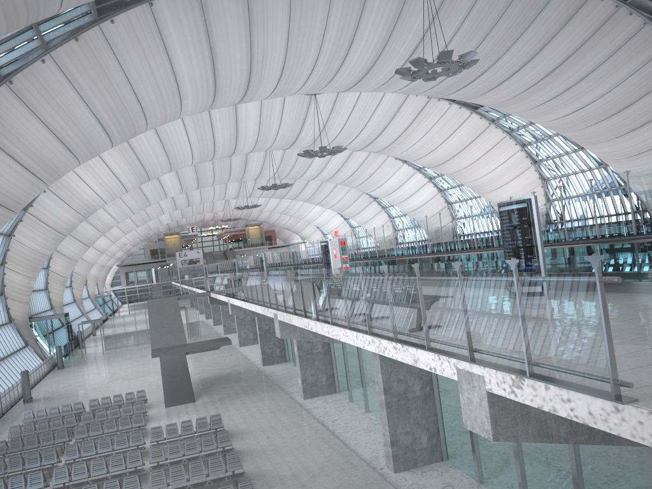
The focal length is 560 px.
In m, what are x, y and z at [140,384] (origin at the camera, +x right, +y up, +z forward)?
(-11.08, -8.38, 33.72)

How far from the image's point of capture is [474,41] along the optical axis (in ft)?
108

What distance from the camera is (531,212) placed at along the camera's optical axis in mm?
10158

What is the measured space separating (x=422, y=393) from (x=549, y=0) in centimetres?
2459

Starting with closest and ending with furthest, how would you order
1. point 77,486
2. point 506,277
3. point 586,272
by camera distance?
point 586,272 < point 506,277 < point 77,486

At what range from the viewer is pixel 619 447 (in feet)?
32.5

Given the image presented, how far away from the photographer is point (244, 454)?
18.9 meters

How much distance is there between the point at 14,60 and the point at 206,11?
8350 millimetres

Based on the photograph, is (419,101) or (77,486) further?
(419,101)

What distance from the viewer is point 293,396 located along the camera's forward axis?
2631 centimetres

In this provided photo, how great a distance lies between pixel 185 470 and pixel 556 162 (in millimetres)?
45183

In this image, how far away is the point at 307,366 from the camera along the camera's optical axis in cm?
2565

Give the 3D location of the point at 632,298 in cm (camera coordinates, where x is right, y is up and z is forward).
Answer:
(482, -86, 888)

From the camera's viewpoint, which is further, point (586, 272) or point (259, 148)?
point (259, 148)

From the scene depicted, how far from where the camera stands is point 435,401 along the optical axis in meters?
16.4

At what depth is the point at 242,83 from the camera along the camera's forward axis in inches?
1241

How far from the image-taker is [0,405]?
100 ft

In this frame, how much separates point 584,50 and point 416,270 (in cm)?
3321

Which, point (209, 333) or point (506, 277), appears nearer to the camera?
point (506, 277)

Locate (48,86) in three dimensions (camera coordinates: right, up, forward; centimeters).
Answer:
(-1219, 693, 2481)

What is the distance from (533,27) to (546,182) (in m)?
26.2

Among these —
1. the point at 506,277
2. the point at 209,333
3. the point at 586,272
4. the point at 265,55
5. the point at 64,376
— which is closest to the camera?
the point at 586,272

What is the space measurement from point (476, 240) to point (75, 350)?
142 ft
